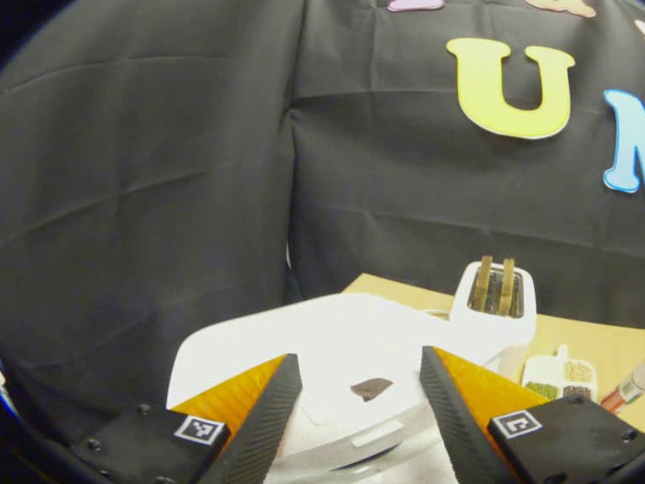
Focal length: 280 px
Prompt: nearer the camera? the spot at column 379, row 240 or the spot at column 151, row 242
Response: The spot at column 151, row 242

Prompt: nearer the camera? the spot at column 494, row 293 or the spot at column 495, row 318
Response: The spot at column 495, row 318

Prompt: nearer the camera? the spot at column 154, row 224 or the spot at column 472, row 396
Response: The spot at column 472, row 396

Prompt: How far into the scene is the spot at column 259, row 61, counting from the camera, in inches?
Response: Approx. 27.1 inches

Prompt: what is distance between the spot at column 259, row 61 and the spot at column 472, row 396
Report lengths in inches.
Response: Approx. 38.5 inches

